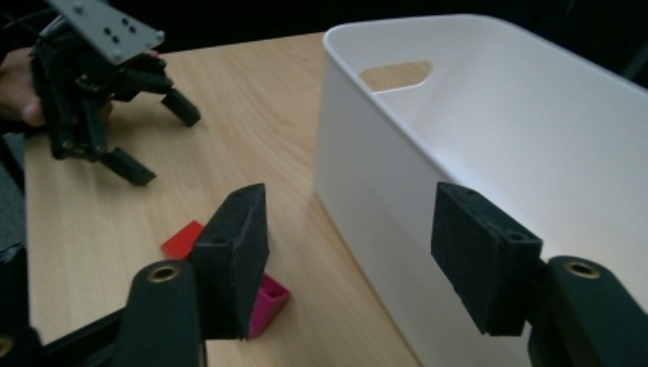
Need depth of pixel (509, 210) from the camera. 0.318 m
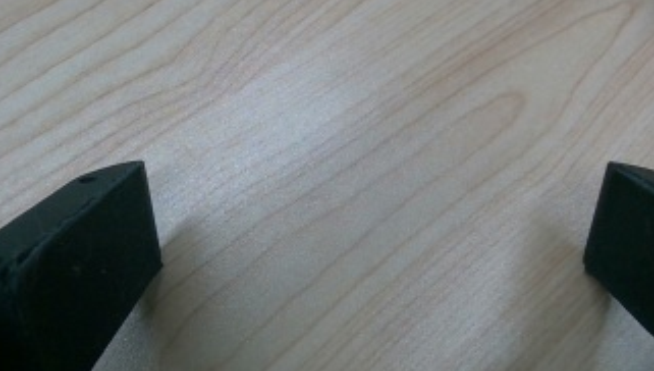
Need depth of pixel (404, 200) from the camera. 0.101 m
